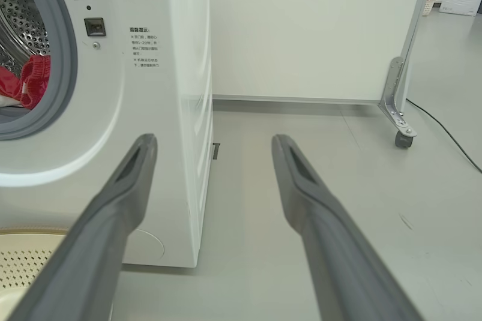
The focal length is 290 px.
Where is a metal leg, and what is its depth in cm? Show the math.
Location: (407, 133)
Endpoints: (389, 69), (402, 147)
Size in pixels = √((402 − 389)² + (147 − 69)²) = 79 px
Physical size ≈ 25.2 cm
Distance from the camera = focal length × physical size / size in pixels = 290 × 25.2 / 79 = 92.5 cm
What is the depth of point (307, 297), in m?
0.516
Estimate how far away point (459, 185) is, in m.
0.733
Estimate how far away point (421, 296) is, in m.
0.504
